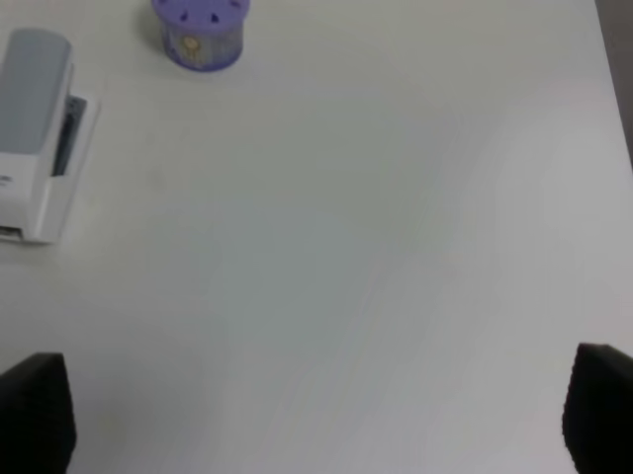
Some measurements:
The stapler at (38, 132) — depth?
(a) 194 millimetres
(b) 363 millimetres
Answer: b
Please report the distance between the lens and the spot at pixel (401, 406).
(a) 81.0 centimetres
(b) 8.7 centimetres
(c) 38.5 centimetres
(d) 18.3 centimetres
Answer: c
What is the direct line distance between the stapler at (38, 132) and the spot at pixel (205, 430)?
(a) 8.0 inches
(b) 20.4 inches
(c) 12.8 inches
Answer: a
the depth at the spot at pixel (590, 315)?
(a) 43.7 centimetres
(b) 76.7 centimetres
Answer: a
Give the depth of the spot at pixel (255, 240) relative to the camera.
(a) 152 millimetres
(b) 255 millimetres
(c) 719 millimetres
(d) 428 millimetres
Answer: d
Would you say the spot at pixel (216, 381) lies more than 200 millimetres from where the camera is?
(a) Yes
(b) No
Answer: a
